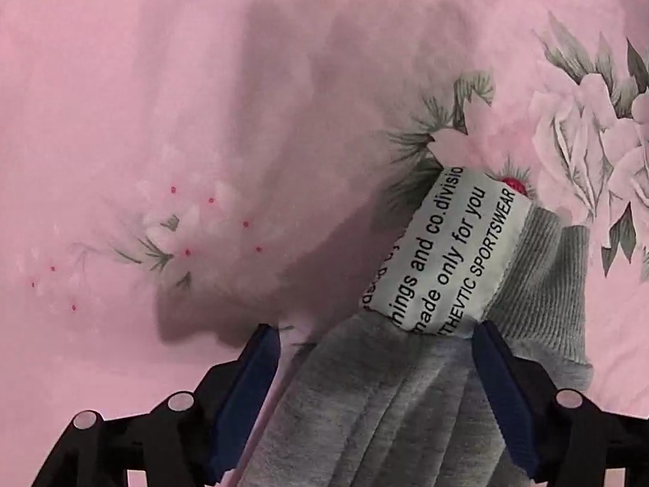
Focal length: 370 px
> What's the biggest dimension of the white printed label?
about 2.2 inches
